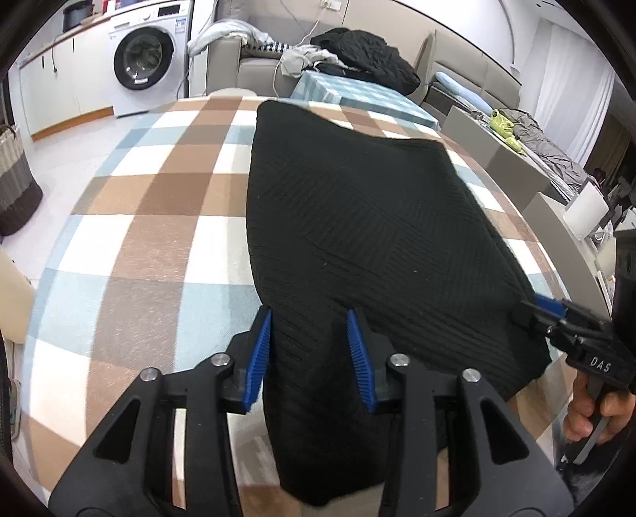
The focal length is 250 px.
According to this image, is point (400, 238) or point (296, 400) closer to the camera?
point (296, 400)

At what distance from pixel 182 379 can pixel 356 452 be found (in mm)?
95

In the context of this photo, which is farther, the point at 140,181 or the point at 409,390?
the point at 140,181

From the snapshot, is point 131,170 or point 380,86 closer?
point 131,170

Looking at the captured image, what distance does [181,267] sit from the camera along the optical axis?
0.170 metres

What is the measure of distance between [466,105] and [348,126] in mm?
2347

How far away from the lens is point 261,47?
1.377 m

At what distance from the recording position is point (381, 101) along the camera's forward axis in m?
1.084

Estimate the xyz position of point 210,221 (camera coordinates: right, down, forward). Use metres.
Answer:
(-0.087, -0.027, 0.205)

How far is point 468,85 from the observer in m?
2.097

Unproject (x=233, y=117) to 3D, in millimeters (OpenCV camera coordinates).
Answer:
(-125, -221, 348)

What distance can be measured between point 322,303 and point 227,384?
8.7 cm

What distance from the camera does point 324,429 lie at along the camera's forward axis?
0.331 feet

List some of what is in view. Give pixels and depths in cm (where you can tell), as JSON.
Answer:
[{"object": "washing machine", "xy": [142, 64]}, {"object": "black knit garment", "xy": [358, 222], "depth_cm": 19.9}, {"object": "checked tablecloth", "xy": [151, 222], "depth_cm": 19.1}]

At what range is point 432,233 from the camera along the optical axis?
21.8cm

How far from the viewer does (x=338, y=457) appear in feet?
0.304

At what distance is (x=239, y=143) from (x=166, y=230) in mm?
168

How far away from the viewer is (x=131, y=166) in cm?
23.5
